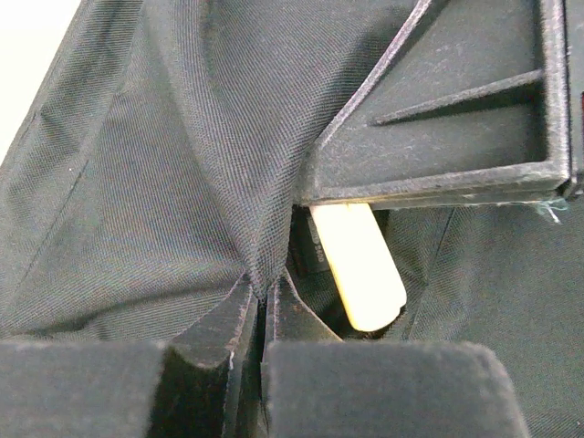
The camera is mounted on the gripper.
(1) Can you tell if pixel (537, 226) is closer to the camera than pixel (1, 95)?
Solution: yes
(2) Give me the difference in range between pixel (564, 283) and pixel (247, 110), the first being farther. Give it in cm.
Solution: 4.3 centimetres
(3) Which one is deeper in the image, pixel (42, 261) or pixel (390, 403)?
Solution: pixel (42, 261)
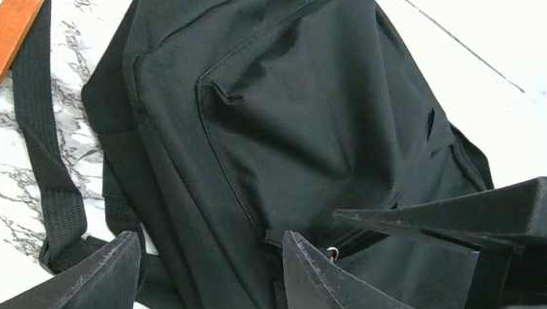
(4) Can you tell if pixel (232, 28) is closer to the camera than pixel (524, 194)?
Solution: no
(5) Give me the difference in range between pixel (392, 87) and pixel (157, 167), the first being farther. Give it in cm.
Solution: 13.0 centimetres
